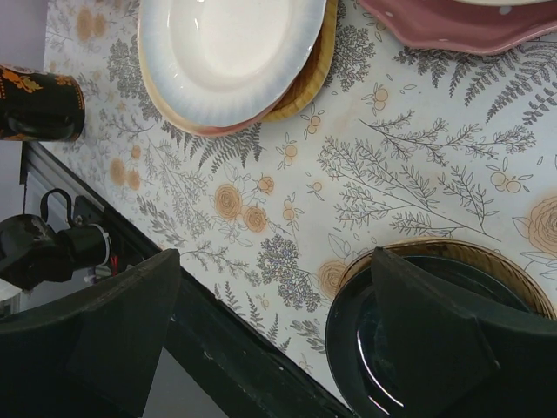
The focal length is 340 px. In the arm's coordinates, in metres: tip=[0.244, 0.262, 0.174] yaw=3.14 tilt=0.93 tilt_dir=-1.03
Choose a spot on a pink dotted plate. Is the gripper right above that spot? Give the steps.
Pink dotted plate: pixel (452, 26)
Where the gripper would land: (389, 217)
Error right in the image ≈ 0.043 m
Error up in the image ≈ 0.134 m
Image right, in the arm's axes = (cos(yaw), sin(yaw)) = (cos(3.14), sin(3.14)) = (-1.000, 0.002)
Image up, in the arm's axes = (-sin(yaw), cos(yaw)) = (-0.002, -1.000)
Move = error right · image right + error up · image up = 0.043 · (-1.000, 0.002) + 0.134 · (-0.002, -1.000) = (-0.043, -0.134) m
Goal = tip + move = (0.244, 0.262) + (-0.043, -0.134) = (0.201, 0.128) m
Distance to move = √((-0.043)² + (-0.134)²) = 0.141 m
Lined up (within 0.02 m)? 0.141 ≥ 0.02, so no
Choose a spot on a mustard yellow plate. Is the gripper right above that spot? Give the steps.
Mustard yellow plate: pixel (318, 65)
Where the gripper would land: (389, 217)
Error right in the image ≈ -0.050 m
Error up in the image ≈ 0.120 m
Image right, in the arm's axes = (cos(yaw), sin(yaw)) = (cos(3.14), sin(3.14)) = (-1.000, 0.002)
Image up, in the arm's axes = (-sin(yaw), cos(yaw)) = (-0.002, -1.000)
Move = error right · image right + error up · image up = -0.050 · (-1.000, 0.002) + 0.120 · (-0.002, -1.000) = (0.050, -0.120) m
Goal = tip + move = (0.244, 0.262) + (0.050, -0.120) = (0.294, 0.142) m
Distance to move = √(0.050² + (-0.120)²) = 0.130 m
Lined up (within 0.02 m)? 0.130 ≥ 0.02, so no
